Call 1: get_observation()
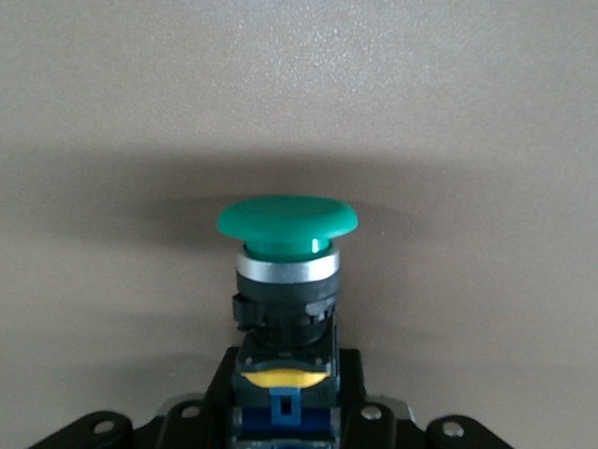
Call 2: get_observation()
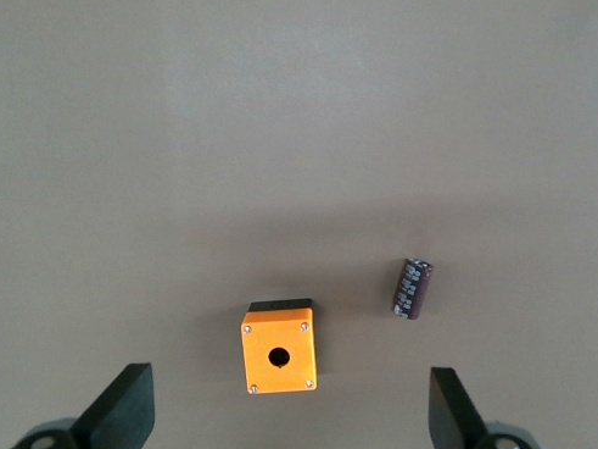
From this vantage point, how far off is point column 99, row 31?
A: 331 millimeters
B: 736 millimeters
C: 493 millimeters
C
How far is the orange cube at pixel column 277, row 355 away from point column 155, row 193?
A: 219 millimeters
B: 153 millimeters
A
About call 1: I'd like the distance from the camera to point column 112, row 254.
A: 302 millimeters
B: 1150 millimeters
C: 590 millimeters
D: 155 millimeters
D
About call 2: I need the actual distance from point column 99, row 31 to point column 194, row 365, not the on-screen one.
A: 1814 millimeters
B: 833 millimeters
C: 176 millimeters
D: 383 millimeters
D
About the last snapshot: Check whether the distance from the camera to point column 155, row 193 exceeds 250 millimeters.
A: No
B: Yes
B
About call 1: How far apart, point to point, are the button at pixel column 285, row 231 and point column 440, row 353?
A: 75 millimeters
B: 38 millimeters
A
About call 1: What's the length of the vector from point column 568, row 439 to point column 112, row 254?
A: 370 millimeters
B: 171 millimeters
B
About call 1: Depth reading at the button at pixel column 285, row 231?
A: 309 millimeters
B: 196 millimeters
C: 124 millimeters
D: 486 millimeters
C
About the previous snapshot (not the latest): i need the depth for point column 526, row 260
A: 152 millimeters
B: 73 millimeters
A
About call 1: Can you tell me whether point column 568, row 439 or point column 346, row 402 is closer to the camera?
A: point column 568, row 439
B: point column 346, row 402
B
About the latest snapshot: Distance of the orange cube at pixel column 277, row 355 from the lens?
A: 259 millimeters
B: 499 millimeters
B
